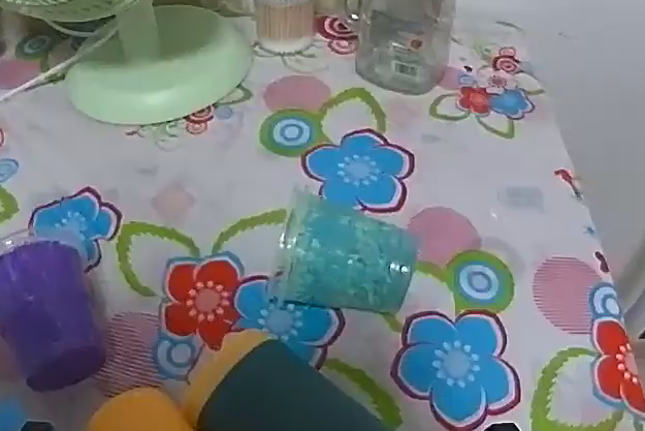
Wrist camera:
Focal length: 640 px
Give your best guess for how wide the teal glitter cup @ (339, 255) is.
3.2 inches.
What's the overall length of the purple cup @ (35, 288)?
3.6 inches.
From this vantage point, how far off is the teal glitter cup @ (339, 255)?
14.3 inches.
